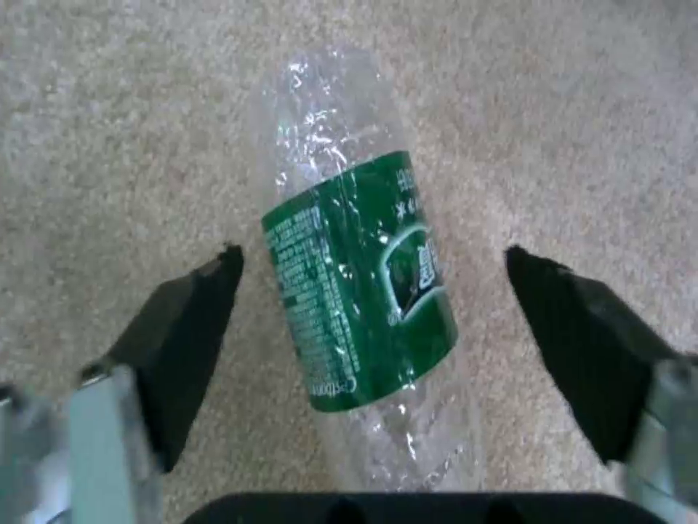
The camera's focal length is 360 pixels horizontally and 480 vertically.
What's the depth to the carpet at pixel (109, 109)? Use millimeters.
152 mm.
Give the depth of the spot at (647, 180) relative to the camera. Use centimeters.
22.6 cm.
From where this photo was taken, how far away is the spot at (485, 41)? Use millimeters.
207 mm.
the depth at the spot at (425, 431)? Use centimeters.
11.7 cm.
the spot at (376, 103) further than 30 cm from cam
No.
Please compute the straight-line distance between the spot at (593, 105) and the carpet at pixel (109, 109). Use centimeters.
26.7 cm.
